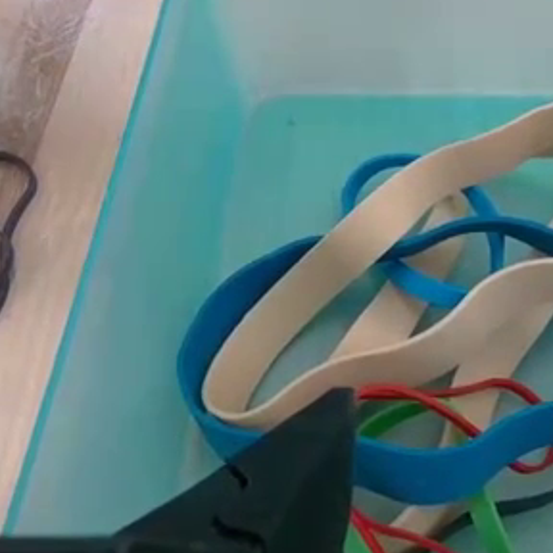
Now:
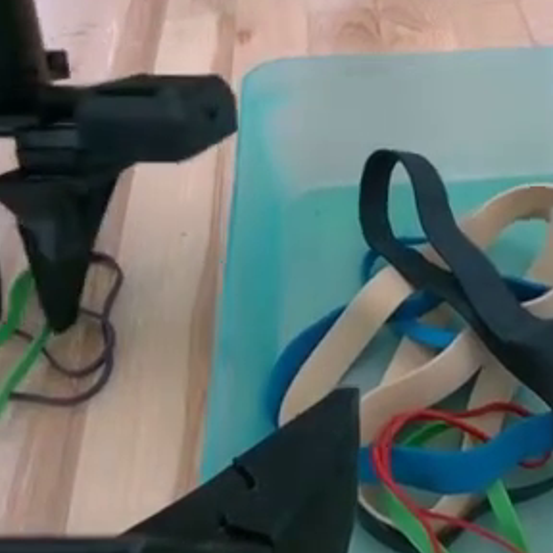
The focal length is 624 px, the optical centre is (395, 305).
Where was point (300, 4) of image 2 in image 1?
out of view
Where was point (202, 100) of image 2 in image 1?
moved
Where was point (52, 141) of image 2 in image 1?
moved
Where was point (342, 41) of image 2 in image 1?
out of view
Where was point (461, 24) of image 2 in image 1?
out of view
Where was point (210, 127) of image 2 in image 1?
moved
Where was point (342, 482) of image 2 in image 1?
on the gripper
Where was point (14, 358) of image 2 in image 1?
out of view
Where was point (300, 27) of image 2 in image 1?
out of view
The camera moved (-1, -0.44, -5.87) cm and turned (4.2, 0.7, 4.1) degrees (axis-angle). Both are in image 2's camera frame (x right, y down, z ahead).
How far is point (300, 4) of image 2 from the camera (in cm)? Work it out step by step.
In image 1: out of view, so can't triangulate
Depth by eye ~ 41.7 cm
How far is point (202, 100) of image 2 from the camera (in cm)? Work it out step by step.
In image 1: it moved, so can't triangulate
Depth by eye ~ 20.2 cm
